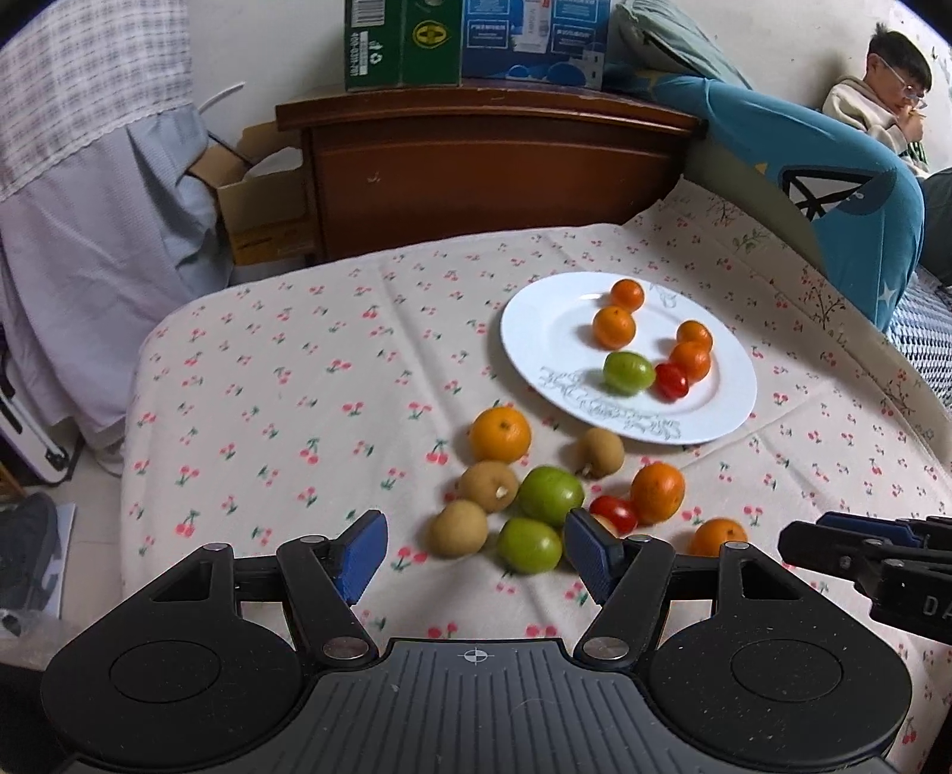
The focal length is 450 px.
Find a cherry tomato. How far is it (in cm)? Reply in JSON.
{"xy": [671, 381], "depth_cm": 28.4}
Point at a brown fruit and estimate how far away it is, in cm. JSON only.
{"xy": [460, 528], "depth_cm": 20.1}
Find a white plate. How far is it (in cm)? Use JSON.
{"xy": [524, 358], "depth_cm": 29.8}
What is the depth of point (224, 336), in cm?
32.5
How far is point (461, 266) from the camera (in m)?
0.41
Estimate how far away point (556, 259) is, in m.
0.43
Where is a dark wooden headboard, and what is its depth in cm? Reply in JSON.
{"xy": [476, 173], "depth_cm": 43.7}
